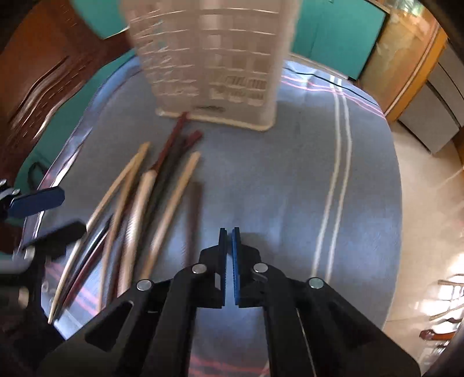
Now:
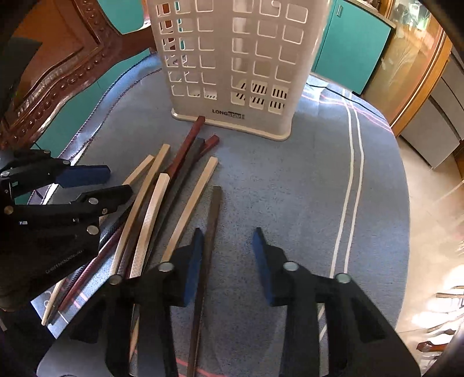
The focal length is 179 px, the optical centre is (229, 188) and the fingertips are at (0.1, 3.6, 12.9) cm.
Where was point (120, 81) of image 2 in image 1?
[108, 83]
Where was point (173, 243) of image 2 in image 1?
[159, 241]
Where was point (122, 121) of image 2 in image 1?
[111, 122]
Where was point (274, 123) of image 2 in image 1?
[255, 114]
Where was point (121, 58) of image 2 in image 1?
[105, 62]
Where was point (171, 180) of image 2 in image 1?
[156, 178]
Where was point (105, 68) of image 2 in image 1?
[90, 73]
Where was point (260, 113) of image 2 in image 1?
[241, 105]
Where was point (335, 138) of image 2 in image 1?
[321, 126]
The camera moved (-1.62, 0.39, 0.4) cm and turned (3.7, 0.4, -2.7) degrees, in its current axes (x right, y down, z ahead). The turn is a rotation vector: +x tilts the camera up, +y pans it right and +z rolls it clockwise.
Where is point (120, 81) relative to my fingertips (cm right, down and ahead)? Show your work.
Match in image 1: (108, 83)
Lens distortion: too large to triangulate
Depth ≈ 18.6 cm
Right of the camera ≈ -15.6 cm
Down from the camera ≈ -15.3 cm
Offset = (right, down, depth) - fingertips = (-15.6, -15.3, 18.6) - (0.1, 3.6, 12.9) = (-15.7, -18.9, 5.7) cm
Is that point where the fingertips would close? no
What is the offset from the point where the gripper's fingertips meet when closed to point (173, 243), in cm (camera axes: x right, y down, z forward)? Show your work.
Match in image 1: (159, 241)
Lens distortion: too large to triangulate
Depth ≈ 11.9 cm
Right of the camera ≈ -4.0 cm
Down from the camera ≈ 3.9 cm
Offset = (right, down, depth) - fingertips = (-4.0, 3.9, 11.9) - (0.1, 3.6, 12.9) = (-4.1, 0.3, -1.0) cm
Is that point where the fingertips would close? maybe
